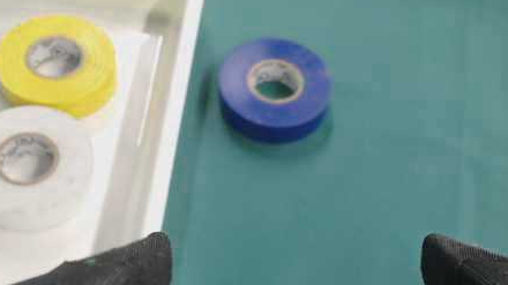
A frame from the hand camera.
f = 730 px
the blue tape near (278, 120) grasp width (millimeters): 73
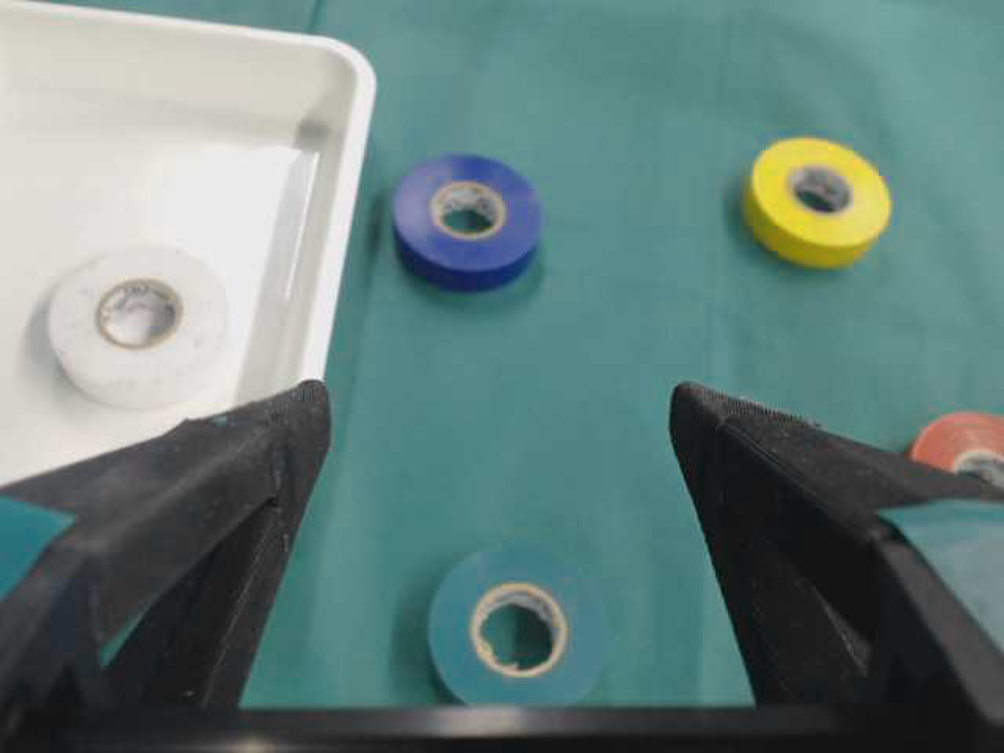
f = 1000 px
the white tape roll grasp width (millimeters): 74
